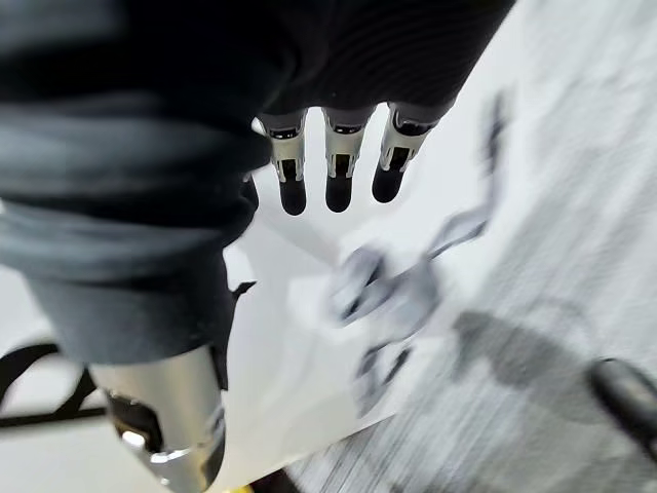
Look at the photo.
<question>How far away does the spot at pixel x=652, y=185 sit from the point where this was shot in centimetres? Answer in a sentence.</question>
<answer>It's about 43.5cm away.</answer>
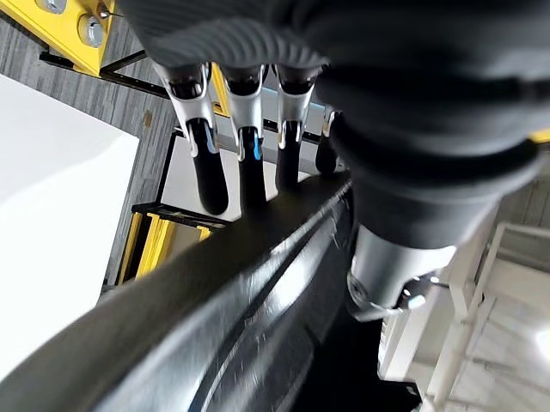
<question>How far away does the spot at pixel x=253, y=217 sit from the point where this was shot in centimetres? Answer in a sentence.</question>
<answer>It's about 12.4cm away.</answer>
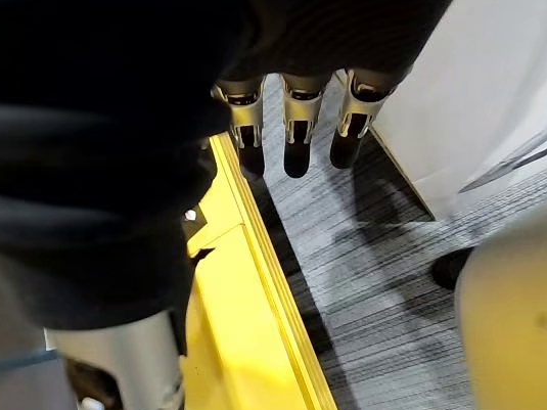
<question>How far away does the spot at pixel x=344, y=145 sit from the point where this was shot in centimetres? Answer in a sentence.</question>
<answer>It's about 15.0cm away.</answer>
